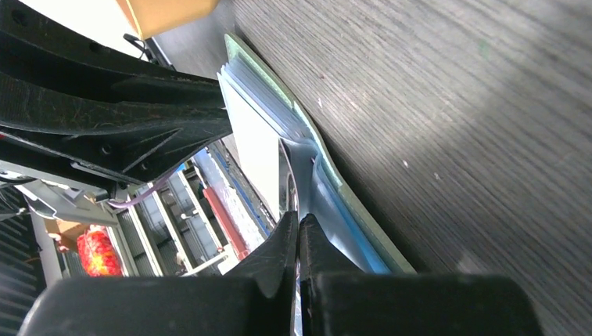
* **the point at (317,86) depth (from camera) (meters):** 0.124
* **the point at (132,220) distance from lens (meters):** 4.232
* **line length the point at (317,86) to the point at (392,206) (meters):** 0.051
* **camera depth of the point at (388,309) (meters):** 0.031
* **sensor-to-point at (392,206) distance (meters):** 0.116
* **camera range to the point at (463,87) (meters):** 0.068
